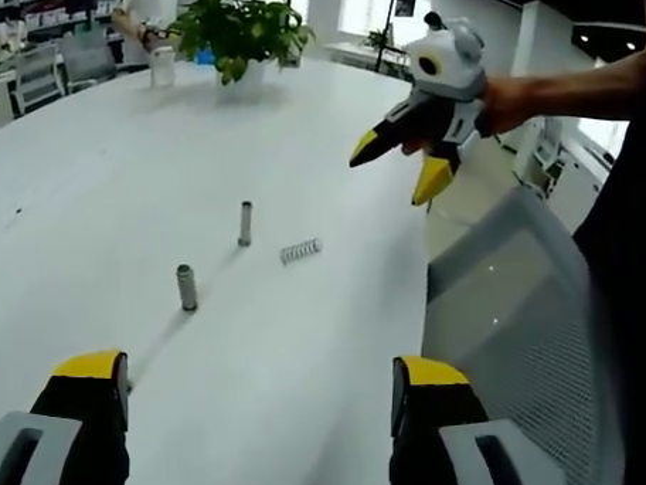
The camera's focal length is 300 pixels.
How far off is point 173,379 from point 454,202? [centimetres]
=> Approximately 235.0 centimetres
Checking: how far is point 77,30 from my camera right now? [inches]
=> Approximately 83.4 inches
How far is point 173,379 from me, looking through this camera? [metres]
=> Approximately 0.210 metres
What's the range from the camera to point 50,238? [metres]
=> Approximately 0.269 metres
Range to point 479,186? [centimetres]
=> Approximately 255.0 centimetres
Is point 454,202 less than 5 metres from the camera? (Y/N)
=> Y
